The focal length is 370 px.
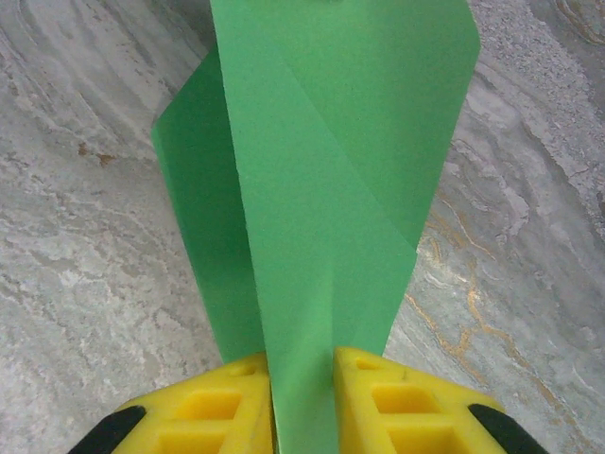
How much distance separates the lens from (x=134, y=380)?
0.099 meters

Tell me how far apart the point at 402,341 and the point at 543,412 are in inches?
1.98

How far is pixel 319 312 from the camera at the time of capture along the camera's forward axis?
0.270ft

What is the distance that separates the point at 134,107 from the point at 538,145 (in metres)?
0.157

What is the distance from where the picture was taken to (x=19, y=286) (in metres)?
0.101

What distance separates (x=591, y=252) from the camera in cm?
13.8

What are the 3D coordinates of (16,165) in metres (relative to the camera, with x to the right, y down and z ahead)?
(-0.088, -0.019, 0.112)

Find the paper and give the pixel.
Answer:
[331,161]

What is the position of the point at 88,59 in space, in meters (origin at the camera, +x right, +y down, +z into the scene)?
(-0.075, -0.059, 0.128)

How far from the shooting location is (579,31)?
0.179m

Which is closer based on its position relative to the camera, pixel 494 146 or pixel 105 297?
pixel 105 297

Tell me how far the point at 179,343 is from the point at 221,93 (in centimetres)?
8.3

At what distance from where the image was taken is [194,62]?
135 millimetres

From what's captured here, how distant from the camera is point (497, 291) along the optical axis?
12.6 centimetres

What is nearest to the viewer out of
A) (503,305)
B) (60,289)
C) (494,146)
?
(60,289)

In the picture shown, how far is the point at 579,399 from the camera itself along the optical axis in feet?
0.389

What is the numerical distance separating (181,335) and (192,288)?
0.044 feet

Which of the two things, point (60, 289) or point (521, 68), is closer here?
point (60, 289)
